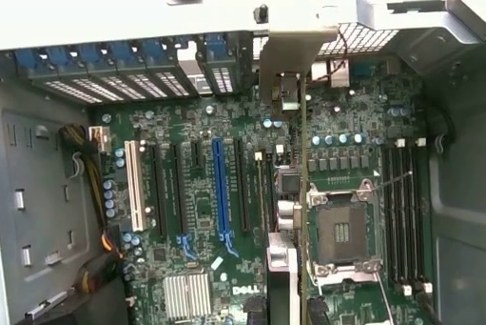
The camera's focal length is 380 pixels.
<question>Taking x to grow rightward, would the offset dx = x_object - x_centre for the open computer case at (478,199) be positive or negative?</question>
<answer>positive</answer>
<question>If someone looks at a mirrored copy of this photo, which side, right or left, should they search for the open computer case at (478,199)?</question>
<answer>left</answer>
